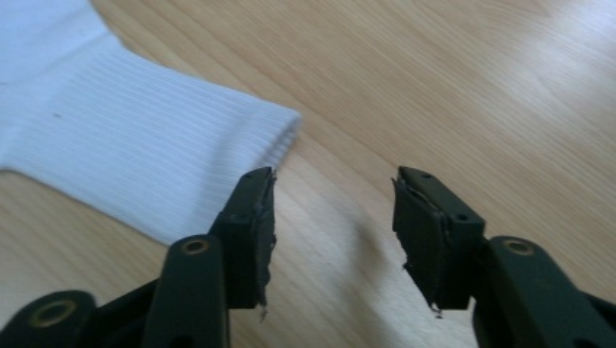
The ribbed cuff at (146, 137) is at a depth of 13.3 centimetres.
The depth of the surface at (400, 257) is 12.3 centimetres.
The distance between the camera and the surface at (204, 90) comes out to 14.2 centimetres.
The surface at (90, 216) and the ribbed cuff at (146, 137) are 3.8 centimetres apart.
The distance between the lens and the surface at (58, 121) is 13.8 centimetres.
Along the depth axis, the surface at (93, 57) lies beyond the surface at (90, 216) by 2.9 centimetres.
The photo places the surface at (295, 303) at a depth of 11.5 centimetres.
The surface at (131, 268) lies at roughly 11.6 centimetres from the camera.
